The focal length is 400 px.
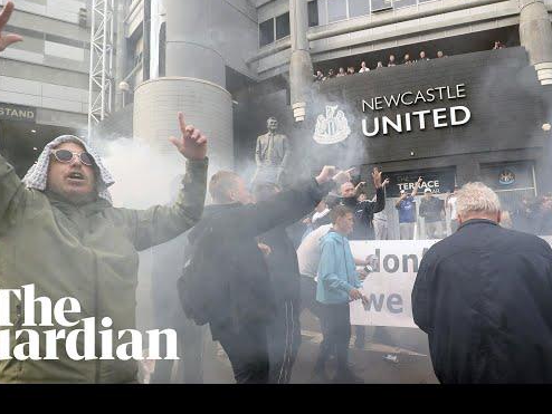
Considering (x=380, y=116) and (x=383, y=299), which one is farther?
(x=380, y=116)

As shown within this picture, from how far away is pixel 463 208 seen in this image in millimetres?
1620

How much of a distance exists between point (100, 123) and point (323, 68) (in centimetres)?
562

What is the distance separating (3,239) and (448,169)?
7802mm

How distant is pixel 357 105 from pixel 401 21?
312 cm

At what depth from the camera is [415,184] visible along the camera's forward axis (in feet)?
26.2

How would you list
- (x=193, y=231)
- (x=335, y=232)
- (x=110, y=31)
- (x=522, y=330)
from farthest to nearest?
(x=110, y=31) > (x=335, y=232) > (x=193, y=231) > (x=522, y=330)

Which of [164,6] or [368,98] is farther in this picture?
[368,98]

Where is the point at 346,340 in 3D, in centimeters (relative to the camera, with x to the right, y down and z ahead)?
(46, 87, 269)

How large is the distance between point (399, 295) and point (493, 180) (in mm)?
5218

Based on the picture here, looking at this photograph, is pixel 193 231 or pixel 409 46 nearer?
pixel 193 231

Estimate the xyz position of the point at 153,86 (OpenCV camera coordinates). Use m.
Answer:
(-1.05, -1.04, 3.42)

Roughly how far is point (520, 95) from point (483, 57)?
98 cm

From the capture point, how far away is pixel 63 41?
32.9 ft

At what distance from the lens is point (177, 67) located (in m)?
3.41

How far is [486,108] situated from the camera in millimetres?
7349

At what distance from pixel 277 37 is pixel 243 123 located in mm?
4014

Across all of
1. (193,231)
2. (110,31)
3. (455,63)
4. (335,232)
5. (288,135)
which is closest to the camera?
(193,231)

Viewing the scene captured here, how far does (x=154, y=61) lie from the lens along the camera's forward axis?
346cm

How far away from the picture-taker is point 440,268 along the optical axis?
1.54 meters

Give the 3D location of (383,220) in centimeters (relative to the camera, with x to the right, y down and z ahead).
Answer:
(169, 20, 635)

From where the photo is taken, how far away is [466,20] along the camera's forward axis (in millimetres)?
9014

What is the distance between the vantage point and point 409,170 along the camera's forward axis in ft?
26.2
